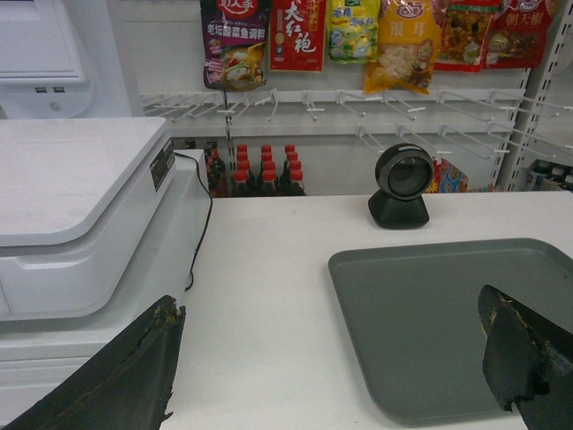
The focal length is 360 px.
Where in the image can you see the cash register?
(76, 205)

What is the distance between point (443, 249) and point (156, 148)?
41.8 cm

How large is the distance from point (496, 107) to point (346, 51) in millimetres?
501

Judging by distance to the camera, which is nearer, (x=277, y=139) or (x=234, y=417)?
(x=234, y=417)

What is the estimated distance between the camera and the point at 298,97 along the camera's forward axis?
101.9 centimetres

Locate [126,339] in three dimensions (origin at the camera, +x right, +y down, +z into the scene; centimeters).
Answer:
(-3.7, 2.6, 7.8)

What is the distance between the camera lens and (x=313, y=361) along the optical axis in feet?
1.22

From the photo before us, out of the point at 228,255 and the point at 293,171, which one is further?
the point at 293,171

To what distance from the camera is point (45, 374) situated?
26.9cm

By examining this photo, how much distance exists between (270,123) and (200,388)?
844 millimetres

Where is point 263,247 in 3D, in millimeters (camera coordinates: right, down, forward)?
(-49, 40, 554)

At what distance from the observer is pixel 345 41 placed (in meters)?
0.93

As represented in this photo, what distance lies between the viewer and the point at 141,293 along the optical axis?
0.992 feet

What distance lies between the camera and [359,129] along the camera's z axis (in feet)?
3.56

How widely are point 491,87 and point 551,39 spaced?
7.68 inches

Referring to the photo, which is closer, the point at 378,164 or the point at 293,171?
the point at 378,164

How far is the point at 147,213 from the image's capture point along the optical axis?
35.9 cm

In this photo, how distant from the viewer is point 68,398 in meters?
0.06
